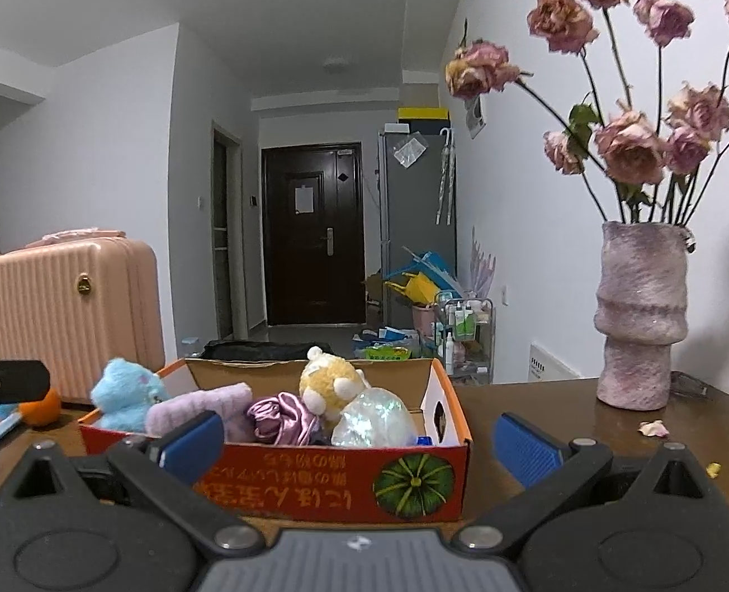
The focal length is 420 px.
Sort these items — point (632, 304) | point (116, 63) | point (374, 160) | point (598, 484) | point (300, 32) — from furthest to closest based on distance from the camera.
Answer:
point (374, 160), point (300, 32), point (116, 63), point (632, 304), point (598, 484)

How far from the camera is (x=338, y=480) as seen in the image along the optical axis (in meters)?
0.271

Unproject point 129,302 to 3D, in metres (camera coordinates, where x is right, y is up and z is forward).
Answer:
(-0.313, -0.005, 0.493)

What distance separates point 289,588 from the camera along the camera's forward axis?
1.68 inches

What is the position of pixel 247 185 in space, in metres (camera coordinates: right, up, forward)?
(-1.247, 1.194, 4.257)

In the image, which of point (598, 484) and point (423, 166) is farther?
point (423, 166)

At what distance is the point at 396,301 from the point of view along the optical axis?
3.000 m

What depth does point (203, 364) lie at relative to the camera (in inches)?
19.65

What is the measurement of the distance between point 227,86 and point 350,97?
4.500 feet

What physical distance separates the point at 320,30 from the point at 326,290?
9.427 ft

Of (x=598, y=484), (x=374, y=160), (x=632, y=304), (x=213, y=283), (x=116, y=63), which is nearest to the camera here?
(x=598, y=484)

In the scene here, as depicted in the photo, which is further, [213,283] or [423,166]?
[213,283]

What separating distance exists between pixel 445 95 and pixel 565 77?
2196mm

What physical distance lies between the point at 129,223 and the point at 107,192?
321 mm

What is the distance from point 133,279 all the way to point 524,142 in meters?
1.418

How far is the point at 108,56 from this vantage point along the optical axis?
2381 millimetres

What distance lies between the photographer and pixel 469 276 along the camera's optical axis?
2545mm

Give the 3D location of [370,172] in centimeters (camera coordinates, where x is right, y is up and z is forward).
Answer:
(6.8, 141.3, 462.2)

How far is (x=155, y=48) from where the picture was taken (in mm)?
2373

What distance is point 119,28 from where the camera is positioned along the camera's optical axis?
7.200ft

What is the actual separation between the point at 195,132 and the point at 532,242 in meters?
2.661

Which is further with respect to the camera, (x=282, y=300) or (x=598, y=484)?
(x=282, y=300)

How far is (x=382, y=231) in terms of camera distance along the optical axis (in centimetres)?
299.4
